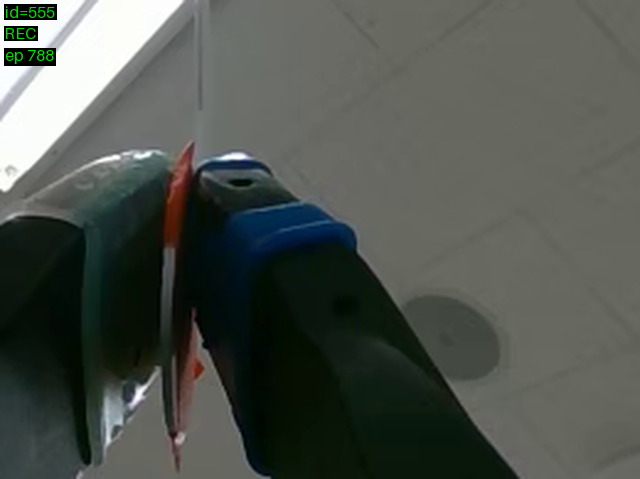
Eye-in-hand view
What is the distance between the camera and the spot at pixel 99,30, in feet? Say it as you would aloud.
Five feet
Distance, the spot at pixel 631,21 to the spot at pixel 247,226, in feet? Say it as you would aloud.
Four feet
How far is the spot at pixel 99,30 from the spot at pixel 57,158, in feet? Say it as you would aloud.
One foot
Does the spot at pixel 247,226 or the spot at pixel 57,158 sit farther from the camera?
The spot at pixel 57,158
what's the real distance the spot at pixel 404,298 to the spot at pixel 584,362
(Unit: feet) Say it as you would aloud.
One foot
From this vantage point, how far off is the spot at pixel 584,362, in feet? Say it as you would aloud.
Five feet
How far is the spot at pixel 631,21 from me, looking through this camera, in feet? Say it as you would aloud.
Four feet
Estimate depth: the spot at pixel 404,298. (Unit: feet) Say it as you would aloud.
Six feet
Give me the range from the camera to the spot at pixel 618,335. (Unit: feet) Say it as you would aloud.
Five feet
